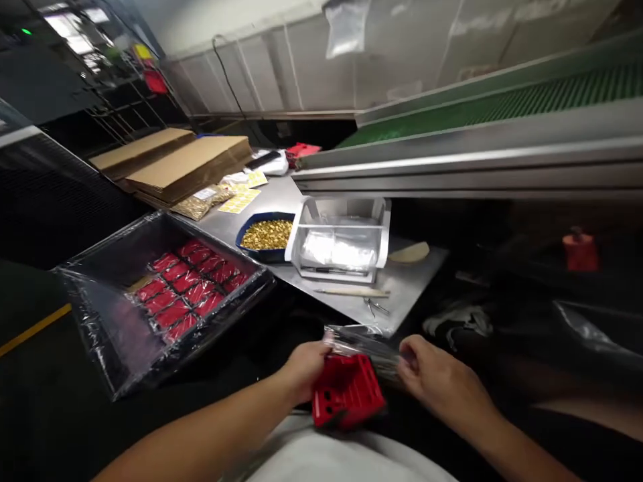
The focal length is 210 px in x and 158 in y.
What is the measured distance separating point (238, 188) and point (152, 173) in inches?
14.66

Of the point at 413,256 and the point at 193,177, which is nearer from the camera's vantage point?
the point at 413,256

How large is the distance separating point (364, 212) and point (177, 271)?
2.163 ft

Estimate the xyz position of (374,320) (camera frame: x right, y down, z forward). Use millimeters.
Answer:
(99, 202, 420)

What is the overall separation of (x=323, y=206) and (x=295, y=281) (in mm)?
275

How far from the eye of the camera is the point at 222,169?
83.4 centimetres

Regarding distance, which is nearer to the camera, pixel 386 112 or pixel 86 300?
pixel 86 300

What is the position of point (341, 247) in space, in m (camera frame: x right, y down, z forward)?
(0.044, 0.019, 0.512)

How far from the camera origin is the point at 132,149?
0.98 m

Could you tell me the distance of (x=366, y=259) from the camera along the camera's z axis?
496 mm

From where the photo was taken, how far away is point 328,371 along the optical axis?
0.31 meters

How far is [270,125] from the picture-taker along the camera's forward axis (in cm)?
110.7

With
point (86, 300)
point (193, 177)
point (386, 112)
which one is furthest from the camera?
point (193, 177)

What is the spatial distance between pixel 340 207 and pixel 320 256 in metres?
0.20

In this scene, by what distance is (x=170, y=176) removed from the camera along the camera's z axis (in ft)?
2.31

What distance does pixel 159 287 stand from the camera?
0.60 meters

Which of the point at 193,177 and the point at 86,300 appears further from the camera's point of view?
the point at 193,177

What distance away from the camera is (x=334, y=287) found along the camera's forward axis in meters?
0.49

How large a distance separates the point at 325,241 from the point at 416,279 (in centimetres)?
22.2

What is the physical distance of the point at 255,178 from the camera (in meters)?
0.82

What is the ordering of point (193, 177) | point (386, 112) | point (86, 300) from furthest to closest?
point (193, 177) → point (386, 112) → point (86, 300)

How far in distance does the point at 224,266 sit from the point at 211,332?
12.41 inches

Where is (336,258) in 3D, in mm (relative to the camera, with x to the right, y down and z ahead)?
(33, 53, 494)
